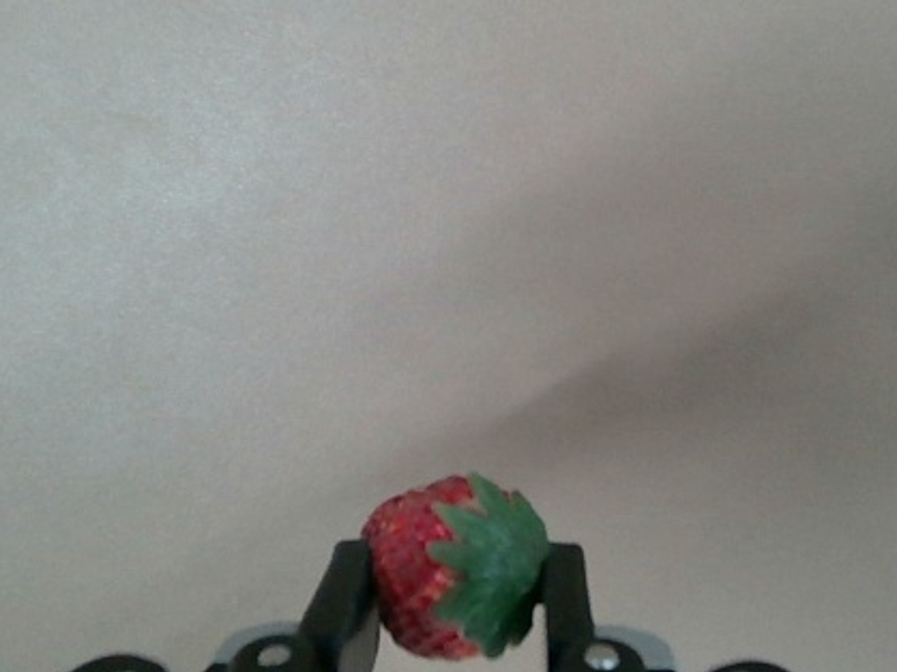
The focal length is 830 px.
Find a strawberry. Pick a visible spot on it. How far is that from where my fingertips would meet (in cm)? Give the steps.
Where the fingertips would meet: at (463, 591), depth: about 16.4 cm
Strawberry: at (458, 544), depth: about 14.4 cm
Forward = object depth - fingertip depth = 14.4 - 16.4 = -2.0 cm
Right of the fingertips: about 0.0 cm
Down from the fingertips: about -1.5 cm
Straight-line distance = sqrt(forward^2 + right^2 + down^2) = sqrt((-2.0)^2 + 0.0^2 + (-1.5)^2) = 2.5 cm
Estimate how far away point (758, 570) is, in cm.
28.4
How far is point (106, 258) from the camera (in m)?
0.261
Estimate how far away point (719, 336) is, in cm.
27.2
